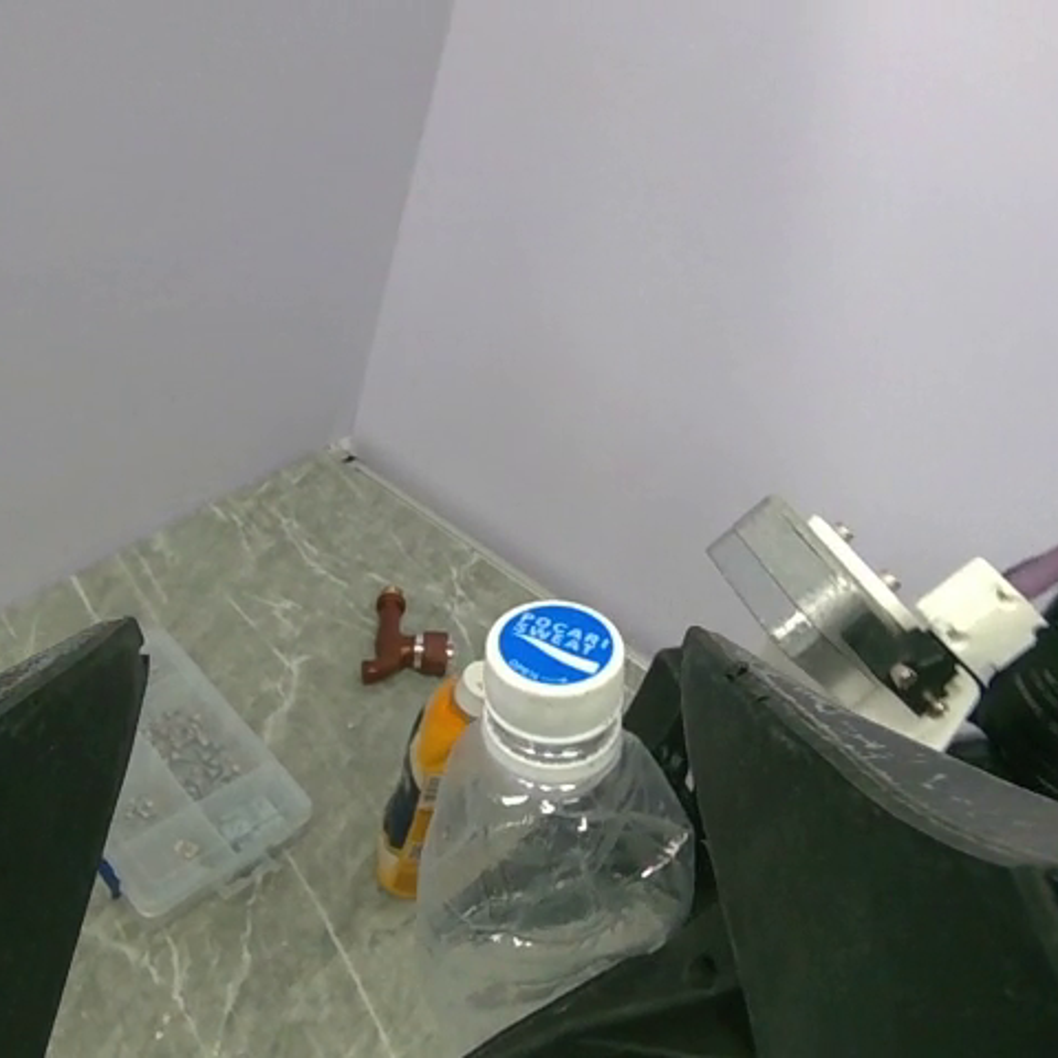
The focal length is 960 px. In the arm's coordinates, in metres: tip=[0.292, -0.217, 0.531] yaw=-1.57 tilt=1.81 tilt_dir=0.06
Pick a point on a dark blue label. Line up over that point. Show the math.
Dark blue label: at (552, 640)
Where the gripper would land: below the image
Offset right in the image ≈ 0.035 m
Offset up in the image ≈ 0.039 m
Image right, in the arm's axes = (cos(yaw), sin(yaw)) = (cos(-1.57), sin(-1.57)) = (0.001, -1.000)
Image up, in the arm's axes = (-sin(yaw), cos(yaw)) = (1.000, 0.001)
Move = offset right × image right + offset up × image up = 0.035 × (0.001, -1.000) + 0.039 × (1.000, 0.001) = (0.039, -0.035) m
Goal = tip + move = (0.292, -0.217) + (0.039, -0.035) = (0.331, -0.252) m
Distance to move = √(0.039² + (-0.035)²) = 0.052 m
Already lined up (within 0.02 m)? 0.052 ≥ 0.02, so no
